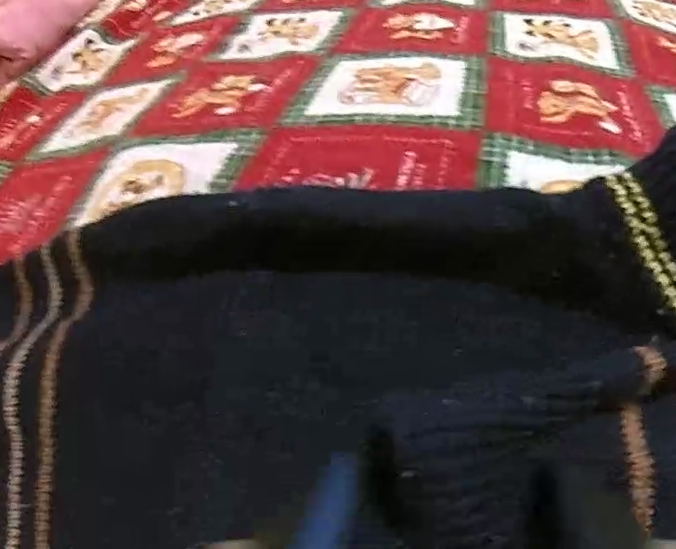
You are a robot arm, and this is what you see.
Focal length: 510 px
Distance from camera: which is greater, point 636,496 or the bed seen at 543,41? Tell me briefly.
Farther: the bed seen at 543,41
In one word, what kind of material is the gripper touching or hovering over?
Fabric
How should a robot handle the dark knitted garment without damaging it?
It should grasp the fabric gently and lift it slowly so that the knit is not snagged or stretched.
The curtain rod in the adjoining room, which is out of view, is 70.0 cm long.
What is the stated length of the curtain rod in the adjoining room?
70.0 cm
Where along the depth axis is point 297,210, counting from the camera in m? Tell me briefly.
The depth is 0.145 meters.
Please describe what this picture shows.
The picture shows a dark knitted garment with orange, pale and yellow stitched stripes lying on a red, white and green patchwork-patterned cover.
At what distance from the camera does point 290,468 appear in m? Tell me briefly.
I'd say 0.121 meters.
